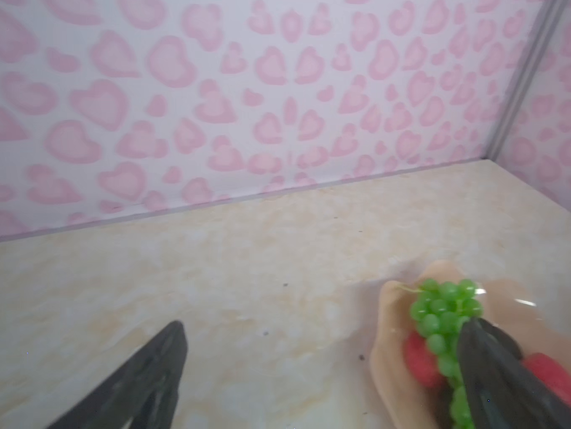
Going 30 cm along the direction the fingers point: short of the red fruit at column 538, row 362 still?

Nope

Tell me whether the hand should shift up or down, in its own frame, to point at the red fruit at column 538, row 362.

In the gripper's own frame, the vertical direction toward the red fruit at column 538, row 362 is down.

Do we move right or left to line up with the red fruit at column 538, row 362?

Right, as far as I can tell.

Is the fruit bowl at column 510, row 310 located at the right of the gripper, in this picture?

Yep

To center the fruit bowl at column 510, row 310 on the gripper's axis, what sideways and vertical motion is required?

Move the gripper 250 mm right and 224 mm down.

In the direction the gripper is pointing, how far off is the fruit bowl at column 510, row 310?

Around 191 mm to go.

